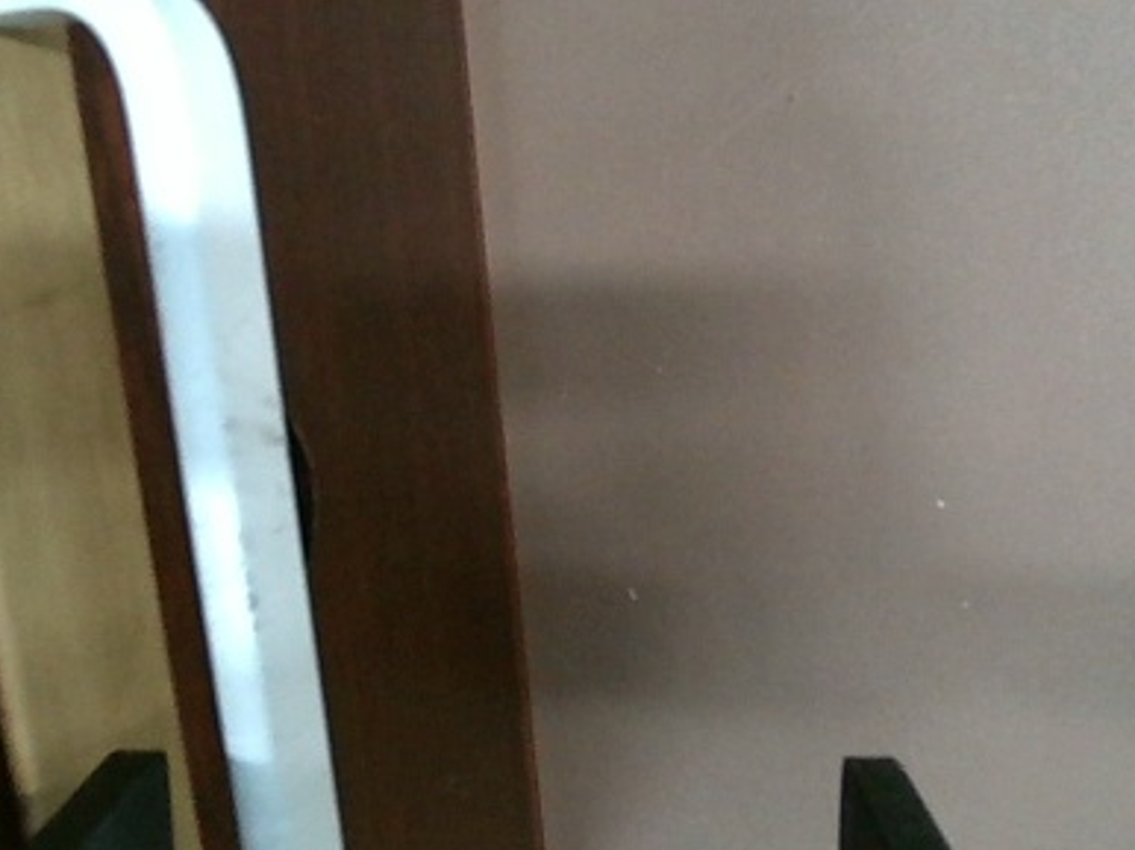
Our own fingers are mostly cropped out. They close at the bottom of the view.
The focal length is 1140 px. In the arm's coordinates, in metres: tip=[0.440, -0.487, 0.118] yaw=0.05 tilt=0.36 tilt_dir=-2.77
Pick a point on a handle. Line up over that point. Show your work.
Handle: pixel (230, 495)
Going straight down, the gripper lands at: (706, 541)
Error right in the image ≈ -0.021 m
Error up in the image ≈ 0.056 m
Image right, in the arm's axes = (cos(yaw), sin(yaw)) = (cos(0.05), sin(0.05)) = (0.999, 0.050)
Image up, in the arm's axes = (-sin(yaw), cos(yaw)) = (-0.050, 0.999)
Move = error right × image right + error up × image up = -0.021 × (0.999, 0.050) + 0.056 × (-0.050, 0.999) = (-0.024, 0.055) m
Target = tip + move = (0.440, -0.487) + (-0.024, 0.055) = (0.416, -0.432) m
Distance to move = √((-0.024)² + 0.055²) = 0.060 m
Already lined up (within 0.02 m)? 0.060 ≥ 0.02, so no
